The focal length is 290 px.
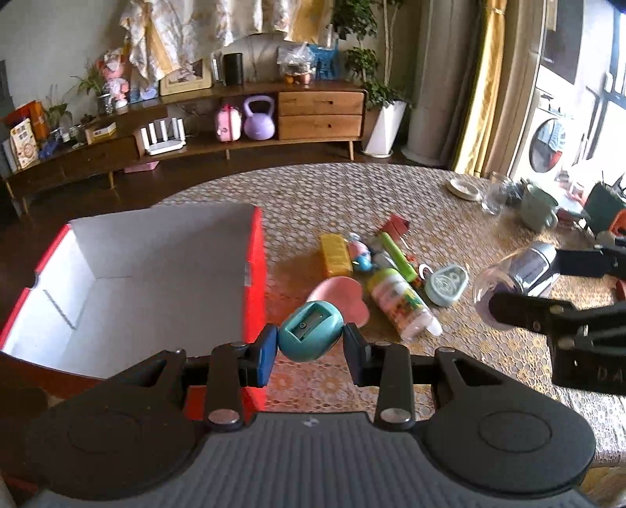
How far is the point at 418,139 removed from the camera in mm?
1760

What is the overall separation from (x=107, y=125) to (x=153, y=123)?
0.998 ft

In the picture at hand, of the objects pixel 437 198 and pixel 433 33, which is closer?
pixel 437 198

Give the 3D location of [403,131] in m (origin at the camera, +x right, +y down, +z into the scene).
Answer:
(0.666, -0.924, 1.890)

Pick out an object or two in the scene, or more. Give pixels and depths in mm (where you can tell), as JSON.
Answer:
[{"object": "pink heart bowl", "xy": [348, 297], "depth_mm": 345}, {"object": "glass", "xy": [494, 195]}, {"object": "open red box", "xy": [256, 274]}, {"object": "yellow box", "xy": [334, 254], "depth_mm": 376}, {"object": "teal pencil sharpener", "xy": [310, 332], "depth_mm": 145}, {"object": "plastic bottle", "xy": [402, 309], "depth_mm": 304}]

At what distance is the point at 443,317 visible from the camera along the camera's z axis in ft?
1.126

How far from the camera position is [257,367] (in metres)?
0.101

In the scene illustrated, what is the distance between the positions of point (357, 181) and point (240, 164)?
131.3 centimetres

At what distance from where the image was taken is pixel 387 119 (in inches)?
63.52

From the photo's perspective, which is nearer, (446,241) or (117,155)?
(446,241)

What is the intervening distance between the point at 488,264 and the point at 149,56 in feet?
6.160

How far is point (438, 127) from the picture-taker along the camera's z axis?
1615 mm

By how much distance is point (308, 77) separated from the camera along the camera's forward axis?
1485 mm

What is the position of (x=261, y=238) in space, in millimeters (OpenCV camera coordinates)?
(-55, -25, 327)

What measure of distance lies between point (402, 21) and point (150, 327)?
2.002 metres

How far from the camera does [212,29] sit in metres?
1.204

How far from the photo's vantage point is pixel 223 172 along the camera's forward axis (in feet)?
5.401

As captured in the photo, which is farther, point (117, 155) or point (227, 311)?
point (117, 155)
